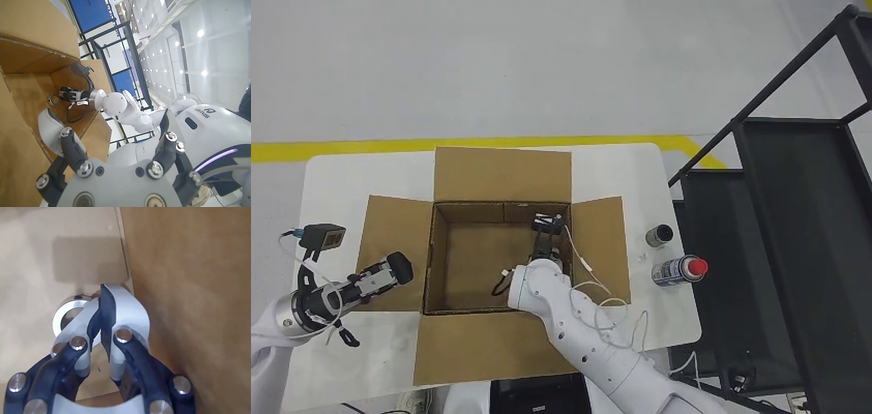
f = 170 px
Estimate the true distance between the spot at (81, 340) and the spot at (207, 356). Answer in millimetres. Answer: 57 millimeters
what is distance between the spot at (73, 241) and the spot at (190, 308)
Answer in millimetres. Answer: Around 113 millimeters.
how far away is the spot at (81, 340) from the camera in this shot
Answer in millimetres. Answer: The spot at (81, 340) sits about 84 millimeters away.
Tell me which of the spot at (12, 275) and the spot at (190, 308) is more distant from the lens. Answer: It would be the spot at (12, 275).
